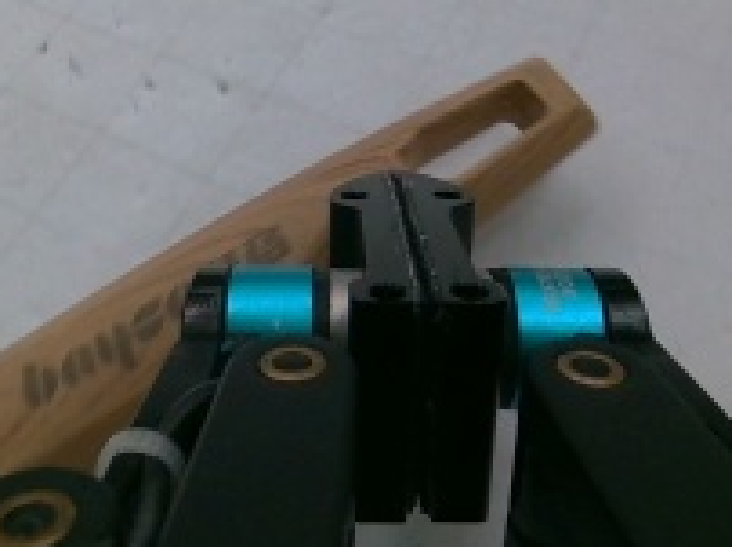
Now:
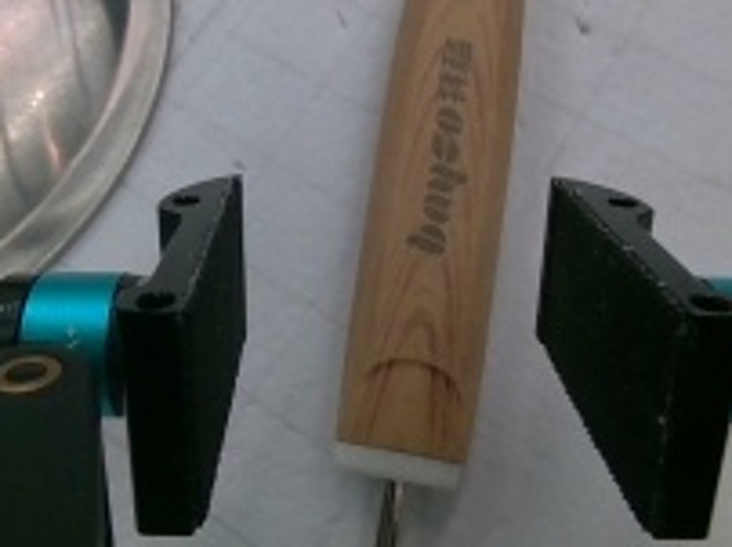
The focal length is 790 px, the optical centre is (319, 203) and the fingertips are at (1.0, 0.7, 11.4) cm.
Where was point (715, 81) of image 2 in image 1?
[354, 130]
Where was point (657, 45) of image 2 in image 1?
[296, 98]
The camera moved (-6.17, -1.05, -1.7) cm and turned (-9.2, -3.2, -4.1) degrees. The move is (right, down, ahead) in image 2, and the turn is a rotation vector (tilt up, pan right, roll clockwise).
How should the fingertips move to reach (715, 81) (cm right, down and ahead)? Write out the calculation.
Same point in image 1: (354, 130)
Lens distortion: small
Without the rotation = (354, 130) rotated by (9.2, 3.2, 4.1) degrees = (410, 3)
Disparity in x = 410 - 715 = -305 px
Pixels from centre = 410 - 319 = 91 px
Depth = (focal length * move right - pixels from centre * move ahead) / disparity = (790 * (-6.17) - 91 * (-1.7)) / (-305) = (-4874.3 - (-154.7)) / (-305) = -4719.6 / (-305) = 15.5 cm
Right of the camera = (x - centre x) * depth / focal length = (715 - 319) * 15.5 / 790 = 7.8 cm
Down from the camera = (y - centre y) * depth / focal length = (81 - 203) * 15.5 / 790 = -2.4 cm
Offset = (right, down, depth) - fingertips = (7.8, -2.4, 15.5) - (1.0, 0.7, 11.4) = (6.8, -3.1, 4.1) cm
Between the fingers? no
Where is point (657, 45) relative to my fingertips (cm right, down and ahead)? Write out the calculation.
Same point in image 1: (296, 98)
Lens distortion: small
Without the rotation = (296, 98) rotated by (9.2, 3.2, 4.1) degrees = (353, -35)
Disparity in x = 353 - 657 = -304 px
Pixels from centre = 353 - 319 = 34 px
Depth = (focal length * move right - pixels from centre * move ahead) / disparity = (790 * (-6.17) - 34 * (-1.7)) / (-304) = (-4874.3 - (-57.8)) / (-304) = -4816.5 / (-304) = 15.8 cm
Right of the camera = (x - centre x) * depth / focal length = (657 - 319) * 15.8 / 790 = 6.8 cm
Down from the camera = (y - centre y) * depth / focal length = (45 - 203) * 15.8 / 790 = -3.2 cm
Offset = (right, down, depth) - fingertips = (6.8, -3.2, 15.8) - (1.0, 0.7, 11.4) = (5.8, -3.9, 4.4) cm
Between the fingers? no
